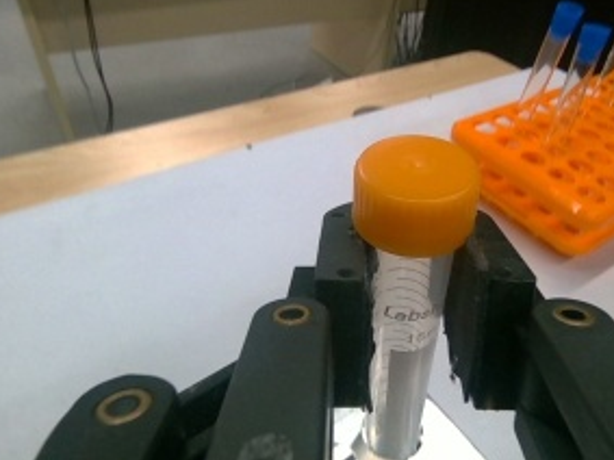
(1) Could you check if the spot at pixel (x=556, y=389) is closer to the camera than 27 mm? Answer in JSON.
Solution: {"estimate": false}
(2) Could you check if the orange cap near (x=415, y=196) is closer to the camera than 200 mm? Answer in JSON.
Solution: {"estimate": true}
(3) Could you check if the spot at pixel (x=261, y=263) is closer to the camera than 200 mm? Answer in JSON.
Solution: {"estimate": false}
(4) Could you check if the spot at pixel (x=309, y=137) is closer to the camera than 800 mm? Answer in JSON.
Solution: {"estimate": true}
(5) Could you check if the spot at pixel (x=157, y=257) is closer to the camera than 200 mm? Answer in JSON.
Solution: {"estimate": false}
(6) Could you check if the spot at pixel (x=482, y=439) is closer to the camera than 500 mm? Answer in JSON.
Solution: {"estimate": true}
